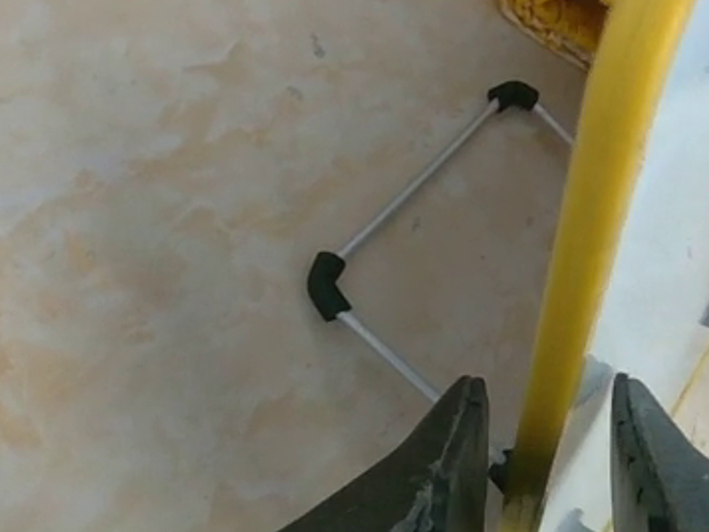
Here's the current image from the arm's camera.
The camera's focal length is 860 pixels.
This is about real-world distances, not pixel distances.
Pixel (x=294, y=409) and pixel (x=223, y=92) sit about 12 cm from each other.
Pixel (x=169, y=259) and pixel (x=147, y=314) sit about 2 cm from each other.
Pixel (x=235, y=52) sits 34 cm from the camera.
The direct distance between pixel (x=235, y=52) and pixel (x=213, y=263) works out to 8 cm.
Measured from the camera, pixel (x=128, y=493) is 28 cm away.
The photo places pixel (x=223, y=92) at a depth of 33 cm.
